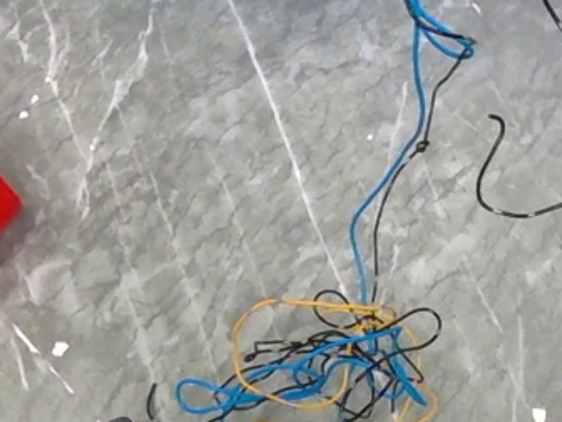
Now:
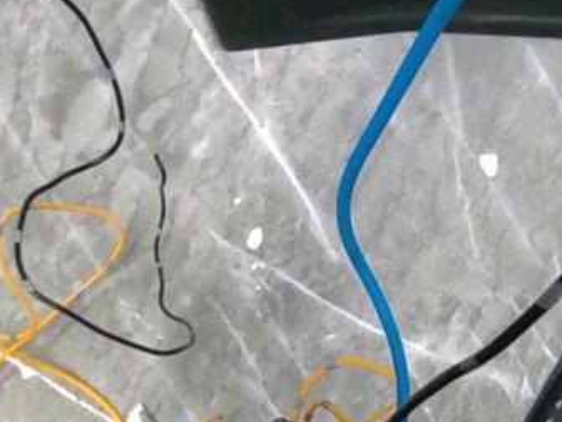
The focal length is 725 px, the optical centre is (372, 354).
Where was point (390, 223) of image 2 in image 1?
out of view
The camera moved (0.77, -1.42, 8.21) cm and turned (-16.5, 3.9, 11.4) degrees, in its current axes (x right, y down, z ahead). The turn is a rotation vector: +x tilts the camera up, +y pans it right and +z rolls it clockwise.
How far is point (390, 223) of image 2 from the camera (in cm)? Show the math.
Match in image 1: out of view, so can't triangulate
Depth by eye: about 29.1 cm
